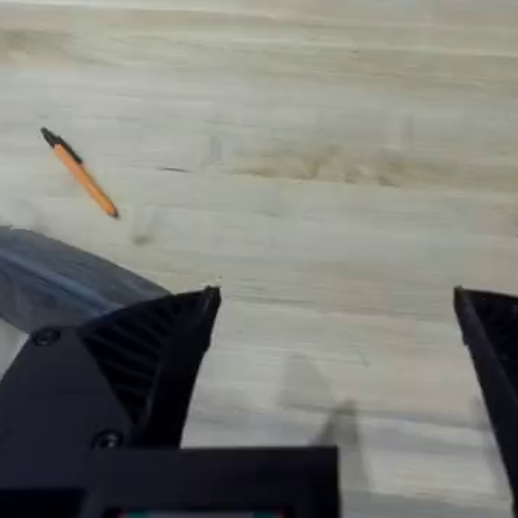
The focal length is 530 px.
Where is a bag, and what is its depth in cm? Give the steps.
Pixel: (25, 274)
Edge pixels: (18, 328), (53, 238)
Size in pixels = √((53 − 18)² + (328 − 238)²) = 97 px
True size ≈ 8.4 cm
Distance from the camera = focal length × true size / size in pixels = 530 × 8.4 / 97 = 45.9 cm
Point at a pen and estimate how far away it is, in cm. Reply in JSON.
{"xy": [82, 173], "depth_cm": 54.8}
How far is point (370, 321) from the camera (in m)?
0.475
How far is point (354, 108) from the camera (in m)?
0.574
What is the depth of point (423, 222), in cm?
51.3
